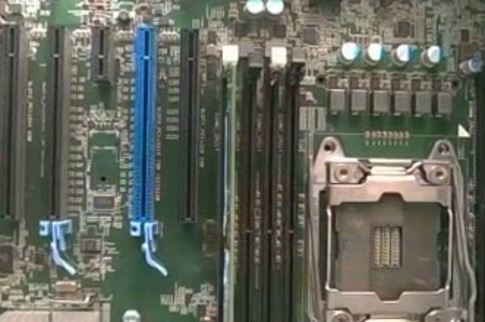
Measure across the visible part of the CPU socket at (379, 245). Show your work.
True size ≈ 7.2 cm
Edges: (308, 245), (453, 245)
Size in the image = 453 - 308 = 145 px
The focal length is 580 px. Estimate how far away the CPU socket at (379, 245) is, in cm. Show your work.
Distance = focal length · true size / size in the image = 580 · 7.2 / 145 = 28.8 cm
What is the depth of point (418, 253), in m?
0.280
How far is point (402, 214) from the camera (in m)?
0.280
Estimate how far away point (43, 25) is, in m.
0.276
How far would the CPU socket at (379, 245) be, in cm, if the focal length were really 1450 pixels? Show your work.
Distance = focal length · true size / size in the image = 1450 · 7.2 / 145 = 72.0 cm
